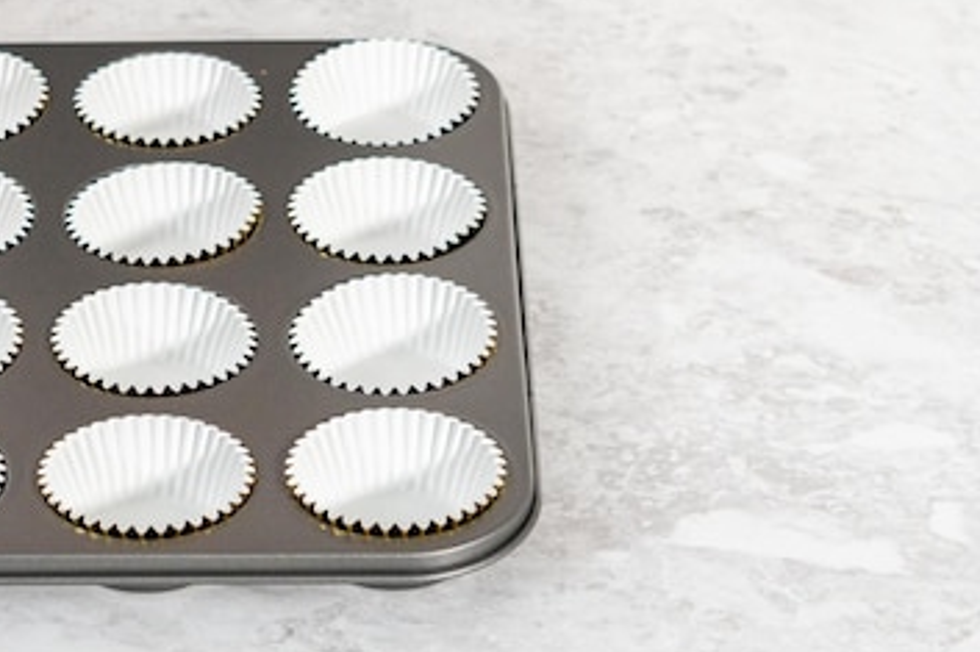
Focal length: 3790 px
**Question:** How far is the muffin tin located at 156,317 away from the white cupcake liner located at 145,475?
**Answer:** about 9 cm

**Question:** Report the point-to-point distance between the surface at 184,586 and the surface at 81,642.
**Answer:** about 4 cm

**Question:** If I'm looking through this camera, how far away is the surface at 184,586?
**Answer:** about 126 cm

